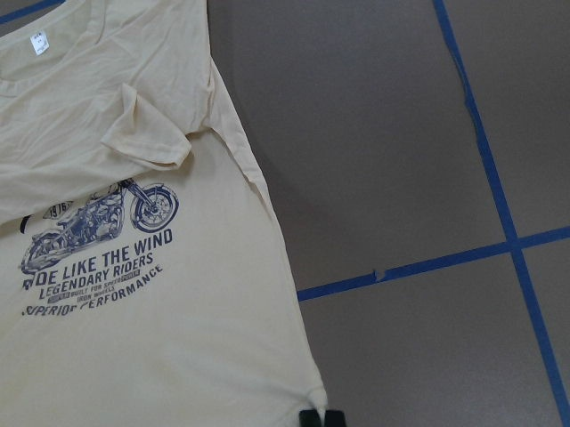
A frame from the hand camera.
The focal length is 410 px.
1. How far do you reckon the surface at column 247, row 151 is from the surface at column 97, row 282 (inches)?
7.9 in
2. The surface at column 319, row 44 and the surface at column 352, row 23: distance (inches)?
1.6 in
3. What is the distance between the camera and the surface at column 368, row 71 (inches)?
16.4 in
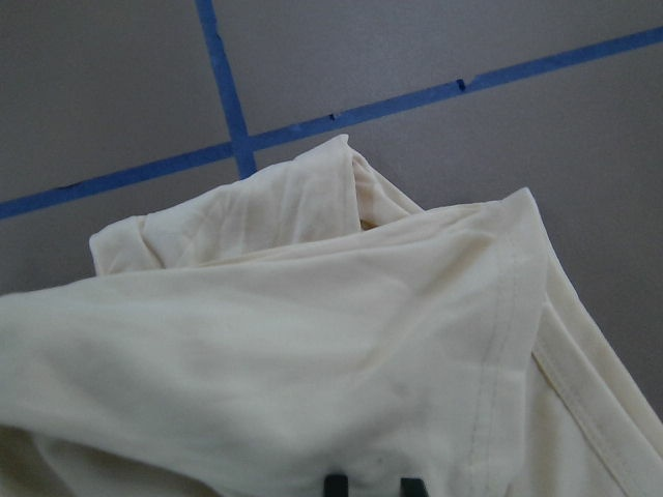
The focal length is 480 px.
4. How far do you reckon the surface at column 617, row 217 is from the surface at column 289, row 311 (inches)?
6.7 in
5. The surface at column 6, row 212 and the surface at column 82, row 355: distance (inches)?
4.9 in
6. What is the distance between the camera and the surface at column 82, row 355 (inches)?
7.2 in
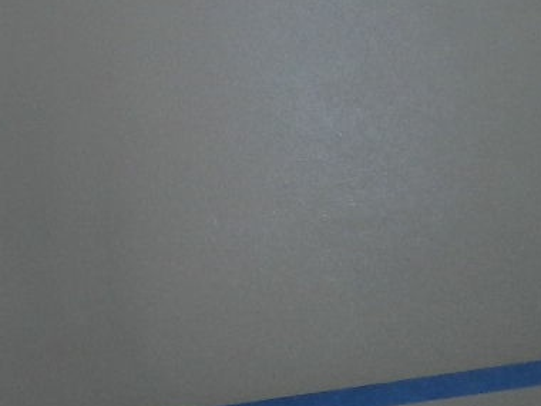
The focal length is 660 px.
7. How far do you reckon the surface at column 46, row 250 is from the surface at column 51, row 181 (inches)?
1.4 in
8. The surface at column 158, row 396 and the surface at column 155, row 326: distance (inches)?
1.2 in
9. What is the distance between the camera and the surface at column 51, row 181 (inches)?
12.5 in
